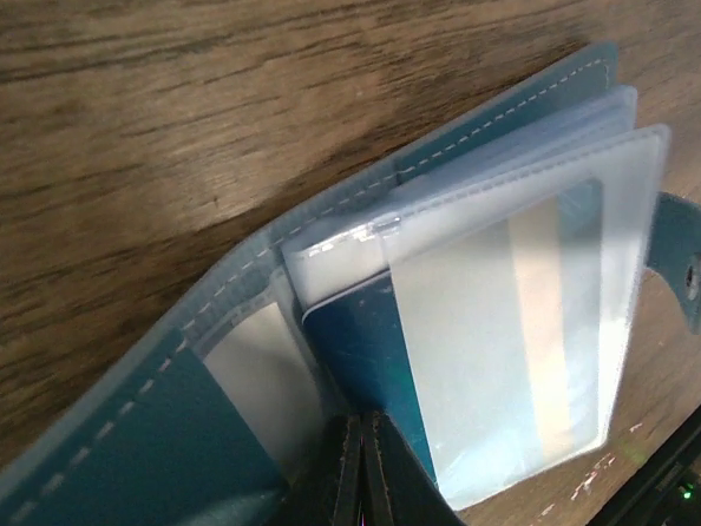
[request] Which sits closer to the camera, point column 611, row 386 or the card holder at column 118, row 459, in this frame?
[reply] The card holder at column 118, row 459 is closer to the camera.
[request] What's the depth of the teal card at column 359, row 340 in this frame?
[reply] It's 7.8 cm away.
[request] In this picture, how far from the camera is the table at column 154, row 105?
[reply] Its depth is about 5.4 cm.
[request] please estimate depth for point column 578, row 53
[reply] It's roughly 9.1 cm from the lens.
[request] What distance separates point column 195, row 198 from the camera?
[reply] 6.1 cm or so.
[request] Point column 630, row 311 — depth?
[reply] Its depth is about 10.0 cm.
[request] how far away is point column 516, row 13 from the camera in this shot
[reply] Its depth is about 7.9 cm.
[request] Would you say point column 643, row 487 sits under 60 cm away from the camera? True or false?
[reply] True
